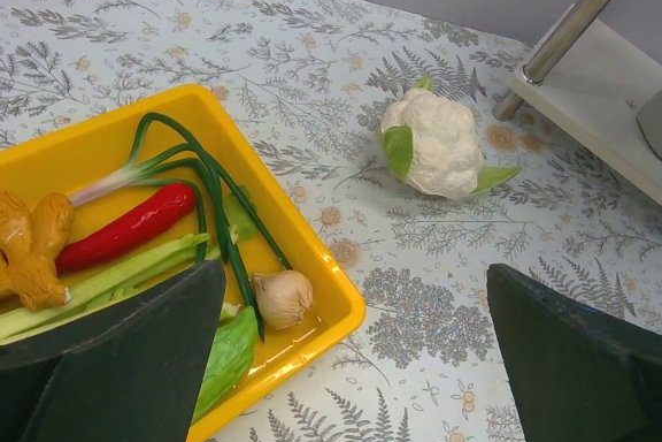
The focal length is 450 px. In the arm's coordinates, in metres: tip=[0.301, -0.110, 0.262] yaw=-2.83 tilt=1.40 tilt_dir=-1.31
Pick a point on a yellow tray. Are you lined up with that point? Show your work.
Yellow tray: at (64, 160)
Going straight down, the gripper lands at: (280, 372)
Error right in the image ~ -0.176 m
Error up in the image ~ 0.145 m
Image right, in the arm's axes = (cos(yaw), sin(yaw)) = (cos(-2.83), sin(-2.83)) = (-0.952, -0.307)
Image up, in the arm's axes = (-sin(yaw), cos(yaw)) = (0.307, -0.952)
Move = error right * image right + error up * image up = -0.176 * (-0.952, -0.307) + 0.145 * (0.307, -0.952) = (0.212, -0.084) m
Goal = tip + move = (0.301, -0.110) + (0.212, -0.084) = (0.513, -0.194) m
Length of the move = sqrt(0.212**2 + (-0.084)**2) = 0.228 m
Lined up (within 0.02 m)? 0.228 >= 0.02, so no
